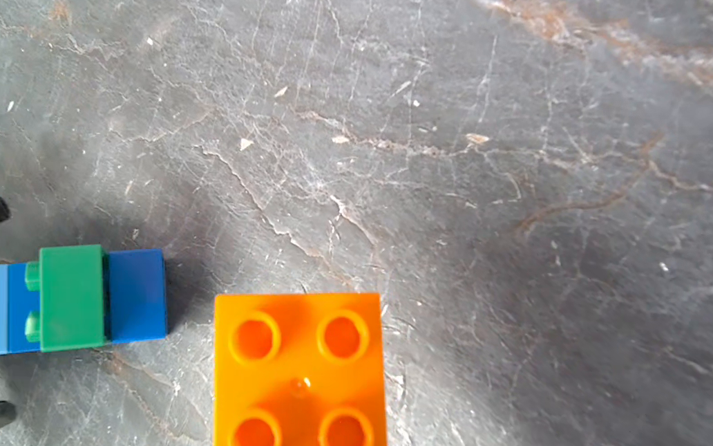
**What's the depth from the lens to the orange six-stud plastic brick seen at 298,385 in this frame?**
0.086 m

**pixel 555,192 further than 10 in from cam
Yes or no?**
no

